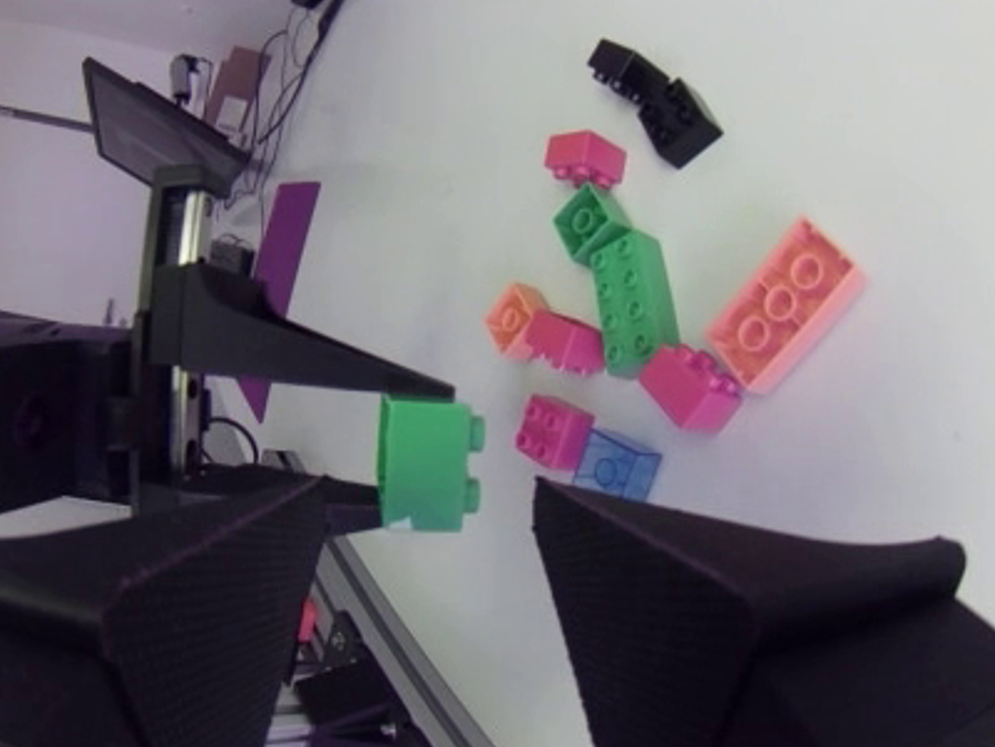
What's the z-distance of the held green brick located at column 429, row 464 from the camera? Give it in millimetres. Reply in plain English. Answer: From the viewpoint of this photo, the held green brick located at column 429, row 464 is 147 millimetres away.
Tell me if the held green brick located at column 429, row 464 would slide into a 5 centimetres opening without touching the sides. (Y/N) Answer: Y
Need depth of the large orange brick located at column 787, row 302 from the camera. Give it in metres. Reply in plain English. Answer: Seen from the camera, the large orange brick located at column 787, row 302 lies at a depth of 0.18 metres.
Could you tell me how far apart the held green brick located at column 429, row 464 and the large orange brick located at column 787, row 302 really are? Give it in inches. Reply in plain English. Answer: Straight-line distance, the held green brick located at column 429, row 464 to the large orange brick located at column 787, row 302: 6 inches.
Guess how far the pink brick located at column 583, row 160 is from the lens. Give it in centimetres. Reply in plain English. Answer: The camera sees the pink brick located at column 583, row 160 at a depth of 27 centimetres.
